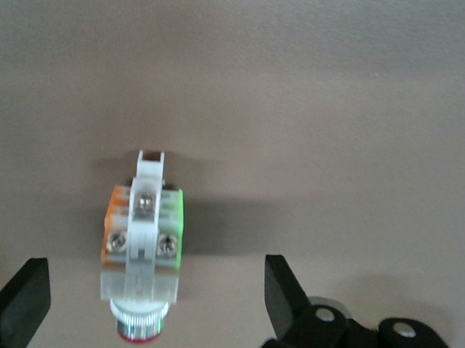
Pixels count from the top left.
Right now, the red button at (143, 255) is 3.5 cm from the gripper tips.
